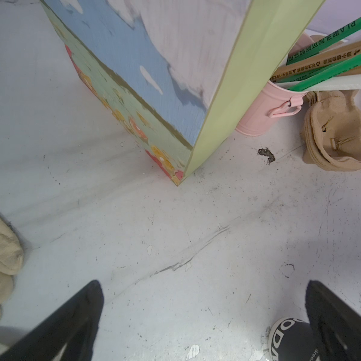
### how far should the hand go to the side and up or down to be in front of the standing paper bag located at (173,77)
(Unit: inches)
Left 0.6 inches, up 3.3 inches

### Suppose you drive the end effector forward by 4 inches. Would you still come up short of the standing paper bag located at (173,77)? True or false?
False

